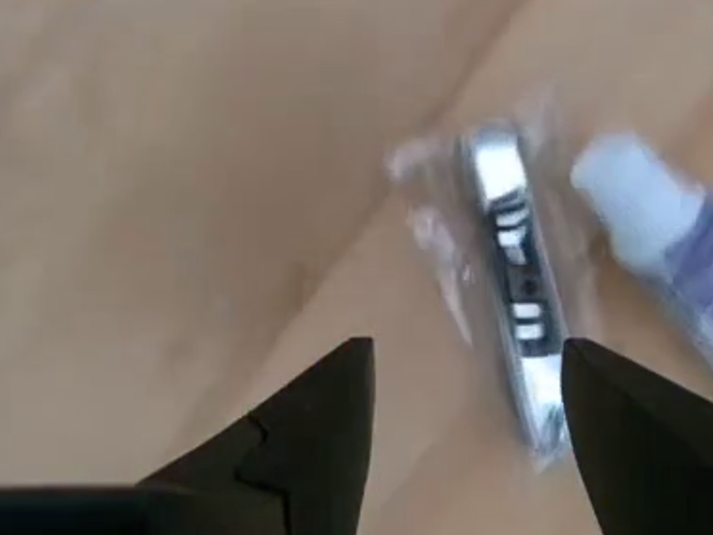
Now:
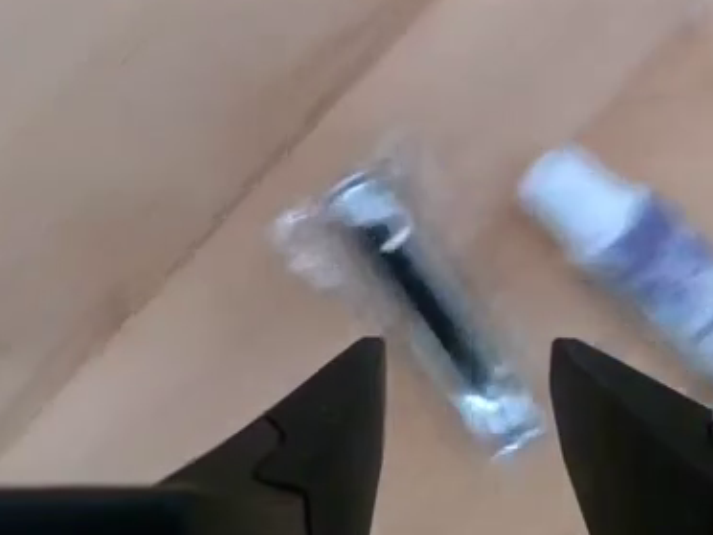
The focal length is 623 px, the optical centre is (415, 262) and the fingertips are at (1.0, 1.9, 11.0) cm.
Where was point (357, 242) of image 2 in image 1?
[482, 228]
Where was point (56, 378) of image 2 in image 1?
[247, 369]
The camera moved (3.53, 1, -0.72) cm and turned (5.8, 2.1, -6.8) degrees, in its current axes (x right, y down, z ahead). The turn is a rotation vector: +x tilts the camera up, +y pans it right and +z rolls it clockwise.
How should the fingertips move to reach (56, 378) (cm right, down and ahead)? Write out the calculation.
In image 1: (247, 369)
Lens distortion: small
Corrected for the turn = (247, 369) rotated by (-5.8, -2.1, 6.8) degrees = (203, 414)
Parallax in x = 203 - 56 = 147 px
Pixels from centre = 203 - 415 = -212 px
Depth = (focal length × move right - pixels from centre × move ahead) / parallax = (623 × 3.53 - (-212) × (-0.72)) / 147 = (2199.19 - 152.64) / 147 = 2046.55 / 147 = 13.9 cm
Right of the camera = (x - centre x) × depth / focal length = (56 - 415) × 13.9 / 623 = -8.0 cm
Down from the camera = (y - centre y) × depth / focal length = (378 - 262) × 13.9 / 623 = 2.6 cm
Offset = (right, down, depth) - fingertips = (-8.0, 2.6, 13.9) - (1.0, 1.9, 11.0) = (-9.0, 0.7, 2.9) cm
Is that point where the fingertips would close? no
